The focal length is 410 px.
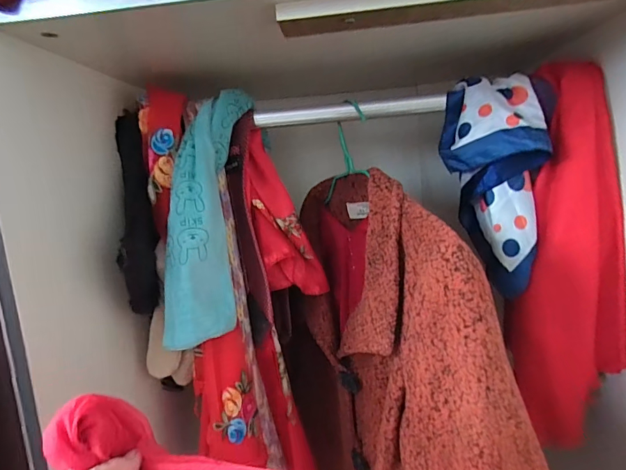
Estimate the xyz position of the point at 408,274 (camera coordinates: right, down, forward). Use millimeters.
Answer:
(113, 46, 487)

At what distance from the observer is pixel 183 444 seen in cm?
69.4

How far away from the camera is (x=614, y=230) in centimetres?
51.8

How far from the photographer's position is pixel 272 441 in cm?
65.4

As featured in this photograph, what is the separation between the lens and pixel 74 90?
50.1 cm

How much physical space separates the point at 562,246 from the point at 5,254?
0.614 m

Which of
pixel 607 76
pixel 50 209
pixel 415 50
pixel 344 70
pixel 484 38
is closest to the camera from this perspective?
pixel 50 209

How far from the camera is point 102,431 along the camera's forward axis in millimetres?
283

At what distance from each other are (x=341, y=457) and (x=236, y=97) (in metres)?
0.601

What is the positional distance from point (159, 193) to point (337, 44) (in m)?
0.523

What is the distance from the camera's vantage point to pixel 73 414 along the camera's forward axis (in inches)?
11.07

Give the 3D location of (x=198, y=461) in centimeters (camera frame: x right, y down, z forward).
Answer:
(-7.9, 15.6, 28.4)

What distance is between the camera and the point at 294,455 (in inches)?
24.26

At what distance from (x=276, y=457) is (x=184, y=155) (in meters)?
0.479

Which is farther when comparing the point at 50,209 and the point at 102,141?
the point at 102,141

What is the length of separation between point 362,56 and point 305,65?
127mm

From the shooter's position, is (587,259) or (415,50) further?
(415,50)

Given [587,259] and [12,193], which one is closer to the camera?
[12,193]

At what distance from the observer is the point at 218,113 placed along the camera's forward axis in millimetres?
547

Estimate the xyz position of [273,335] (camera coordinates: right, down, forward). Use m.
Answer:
(-0.058, 0.147, 0.608)

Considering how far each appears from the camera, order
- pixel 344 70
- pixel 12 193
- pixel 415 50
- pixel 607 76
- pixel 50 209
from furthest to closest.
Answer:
pixel 344 70 → pixel 415 50 → pixel 607 76 → pixel 50 209 → pixel 12 193

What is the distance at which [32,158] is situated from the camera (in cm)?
43.8

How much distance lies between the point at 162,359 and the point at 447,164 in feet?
1.583
